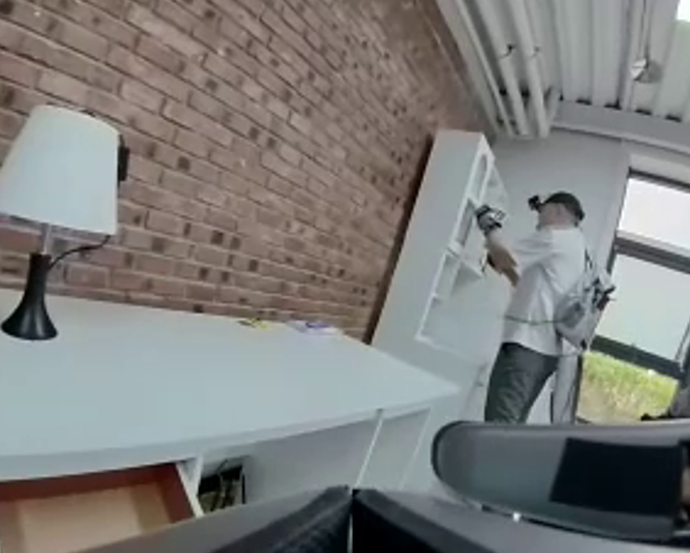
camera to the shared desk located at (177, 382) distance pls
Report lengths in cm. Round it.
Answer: approximately 56 centimetres
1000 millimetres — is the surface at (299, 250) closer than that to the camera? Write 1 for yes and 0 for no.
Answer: 0
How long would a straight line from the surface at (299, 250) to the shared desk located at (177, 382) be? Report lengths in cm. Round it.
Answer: approximately 96 centimetres
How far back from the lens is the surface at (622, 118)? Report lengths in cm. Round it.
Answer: approximately 249 centimetres
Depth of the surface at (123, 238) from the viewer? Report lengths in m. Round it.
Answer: approximately 0.90 metres
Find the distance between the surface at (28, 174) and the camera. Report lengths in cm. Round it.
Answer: approximately 42 centimetres
